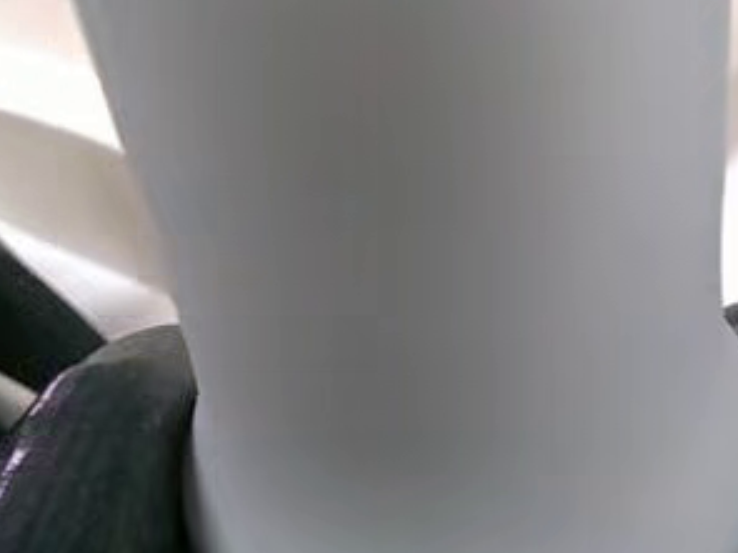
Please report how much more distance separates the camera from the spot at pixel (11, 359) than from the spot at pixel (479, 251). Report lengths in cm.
~10.9 cm
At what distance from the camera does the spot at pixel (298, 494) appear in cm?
~6.4 cm
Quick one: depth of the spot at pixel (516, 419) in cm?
~6.1 cm
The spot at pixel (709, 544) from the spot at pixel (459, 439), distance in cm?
~1.9 cm
